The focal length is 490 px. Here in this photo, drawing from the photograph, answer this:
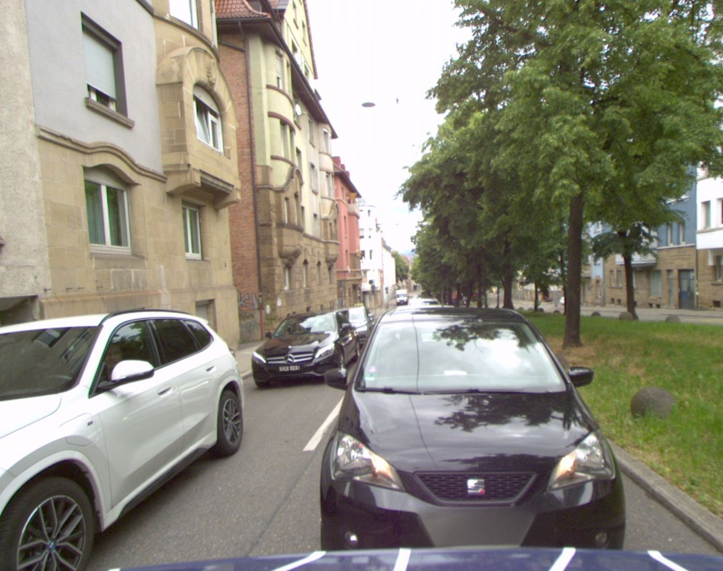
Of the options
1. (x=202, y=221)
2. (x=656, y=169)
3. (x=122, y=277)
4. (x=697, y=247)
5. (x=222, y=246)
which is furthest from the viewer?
(x=697, y=247)

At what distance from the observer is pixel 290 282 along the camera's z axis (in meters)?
26.4

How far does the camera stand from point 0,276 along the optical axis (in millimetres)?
8352

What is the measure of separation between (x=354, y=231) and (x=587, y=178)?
4246 centimetres

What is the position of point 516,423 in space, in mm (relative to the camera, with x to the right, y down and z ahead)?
(938, 834, 2814)

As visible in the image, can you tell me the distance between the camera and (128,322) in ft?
40.0

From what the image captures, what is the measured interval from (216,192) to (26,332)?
305 inches

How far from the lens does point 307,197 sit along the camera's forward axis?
30.8 metres

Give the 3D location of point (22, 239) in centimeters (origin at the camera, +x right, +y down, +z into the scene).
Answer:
(-567, -74, 882)

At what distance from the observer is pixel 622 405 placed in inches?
232

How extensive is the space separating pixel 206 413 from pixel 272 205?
62.5 feet

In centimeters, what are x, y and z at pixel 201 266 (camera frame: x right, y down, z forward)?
(-486, -55, 1563)

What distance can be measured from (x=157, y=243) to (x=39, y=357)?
9.97 m

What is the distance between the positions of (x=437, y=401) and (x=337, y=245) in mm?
33834

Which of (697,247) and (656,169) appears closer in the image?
(656,169)

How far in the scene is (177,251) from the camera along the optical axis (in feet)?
46.7

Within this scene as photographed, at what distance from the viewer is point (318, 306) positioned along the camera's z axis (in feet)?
105

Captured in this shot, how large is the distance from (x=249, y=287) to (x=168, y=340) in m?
18.6

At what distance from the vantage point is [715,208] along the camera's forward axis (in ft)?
86.8

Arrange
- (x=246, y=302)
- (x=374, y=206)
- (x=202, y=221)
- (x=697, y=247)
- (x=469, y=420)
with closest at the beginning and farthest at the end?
1. (x=469, y=420)
2. (x=202, y=221)
3. (x=246, y=302)
4. (x=697, y=247)
5. (x=374, y=206)

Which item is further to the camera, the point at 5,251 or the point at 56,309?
the point at 56,309

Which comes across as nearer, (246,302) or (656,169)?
(656,169)

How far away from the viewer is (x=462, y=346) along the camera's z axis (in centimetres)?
358
